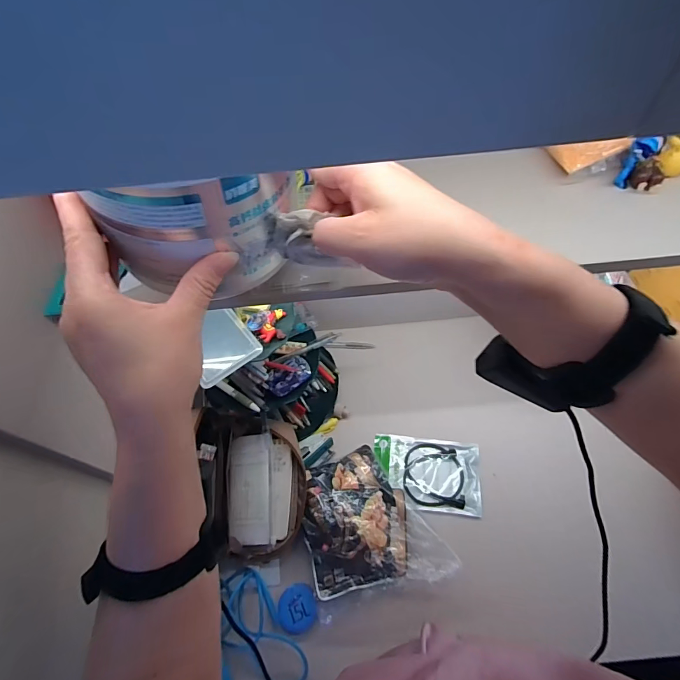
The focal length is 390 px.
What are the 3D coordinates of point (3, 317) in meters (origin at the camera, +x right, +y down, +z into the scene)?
(-0.246, -0.016, 0.287)

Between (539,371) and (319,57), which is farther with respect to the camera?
(319,57)

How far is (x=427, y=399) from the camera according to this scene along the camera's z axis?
734 millimetres

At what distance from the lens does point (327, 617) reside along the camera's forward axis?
530 mm

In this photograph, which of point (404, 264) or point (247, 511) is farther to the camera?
point (247, 511)

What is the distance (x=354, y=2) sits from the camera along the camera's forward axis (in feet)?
1.75

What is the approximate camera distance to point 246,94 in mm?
541

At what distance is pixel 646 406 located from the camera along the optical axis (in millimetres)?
225

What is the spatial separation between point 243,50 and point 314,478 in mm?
619

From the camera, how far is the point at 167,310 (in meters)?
0.23

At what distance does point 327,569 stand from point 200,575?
1.110 ft

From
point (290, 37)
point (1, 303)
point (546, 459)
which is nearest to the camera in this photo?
point (1, 303)

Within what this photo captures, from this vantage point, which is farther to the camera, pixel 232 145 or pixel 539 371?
pixel 232 145

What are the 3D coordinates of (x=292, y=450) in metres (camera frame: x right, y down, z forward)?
(-0.073, 0.171, 0.609)

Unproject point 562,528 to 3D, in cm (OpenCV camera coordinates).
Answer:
(32.4, 27.4, 57.0)

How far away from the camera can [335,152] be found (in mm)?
616

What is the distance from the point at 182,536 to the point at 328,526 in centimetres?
35.5

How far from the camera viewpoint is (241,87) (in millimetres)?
534

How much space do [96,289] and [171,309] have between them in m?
0.04

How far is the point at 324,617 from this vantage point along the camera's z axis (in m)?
0.53

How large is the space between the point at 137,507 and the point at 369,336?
57.0 cm

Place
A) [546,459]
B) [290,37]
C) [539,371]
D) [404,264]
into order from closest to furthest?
1. [404,264]
2. [539,371]
3. [290,37]
4. [546,459]

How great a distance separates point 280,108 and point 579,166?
1.327 ft
